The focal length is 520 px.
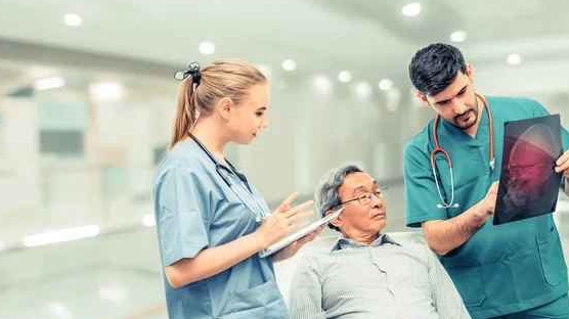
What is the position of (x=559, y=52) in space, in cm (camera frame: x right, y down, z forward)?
(159, -62, 296)

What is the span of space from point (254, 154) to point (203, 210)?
8.22 ft

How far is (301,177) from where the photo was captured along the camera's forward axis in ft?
12.3

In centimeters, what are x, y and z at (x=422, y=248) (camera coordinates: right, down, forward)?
(46, 30, 174)

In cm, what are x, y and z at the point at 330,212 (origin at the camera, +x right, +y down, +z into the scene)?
(16, 18, 177)

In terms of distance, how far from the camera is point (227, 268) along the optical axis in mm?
1126

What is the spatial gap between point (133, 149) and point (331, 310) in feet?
9.95

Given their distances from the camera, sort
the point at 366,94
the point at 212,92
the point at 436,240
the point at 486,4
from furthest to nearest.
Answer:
the point at 366,94 → the point at 486,4 → the point at 436,240 → the point at 212,92

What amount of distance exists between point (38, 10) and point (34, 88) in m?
0.81

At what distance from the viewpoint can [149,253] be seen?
4.42 meters

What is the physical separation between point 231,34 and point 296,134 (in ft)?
2.89

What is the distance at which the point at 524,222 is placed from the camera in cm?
159

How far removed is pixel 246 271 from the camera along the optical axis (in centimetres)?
120

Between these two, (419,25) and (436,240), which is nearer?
(436,240)

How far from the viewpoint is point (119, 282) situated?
3749mm

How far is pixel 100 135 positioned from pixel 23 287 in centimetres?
126

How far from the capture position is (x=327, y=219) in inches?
49.8

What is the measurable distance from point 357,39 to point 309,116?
643 millimetres

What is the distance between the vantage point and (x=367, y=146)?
365 cm

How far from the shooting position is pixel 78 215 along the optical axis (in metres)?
4.07

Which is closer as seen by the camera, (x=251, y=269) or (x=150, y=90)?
(x=251, y=269)

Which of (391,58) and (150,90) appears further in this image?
(150,90)

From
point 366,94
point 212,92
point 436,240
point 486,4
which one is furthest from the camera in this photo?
point 366,94
